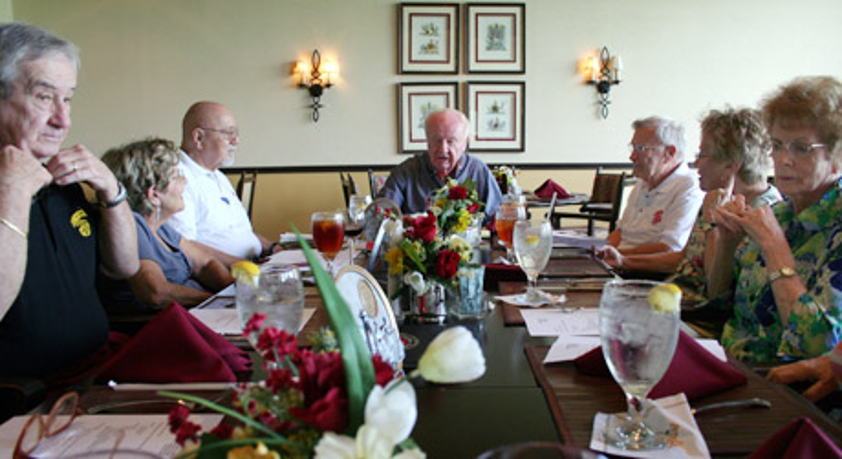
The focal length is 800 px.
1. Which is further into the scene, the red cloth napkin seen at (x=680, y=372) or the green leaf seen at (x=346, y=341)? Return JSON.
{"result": "red cloth napkin"}
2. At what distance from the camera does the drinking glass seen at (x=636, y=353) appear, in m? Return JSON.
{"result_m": 0.878}
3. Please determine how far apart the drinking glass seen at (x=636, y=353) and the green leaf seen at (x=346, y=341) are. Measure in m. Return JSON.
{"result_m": 0.385}
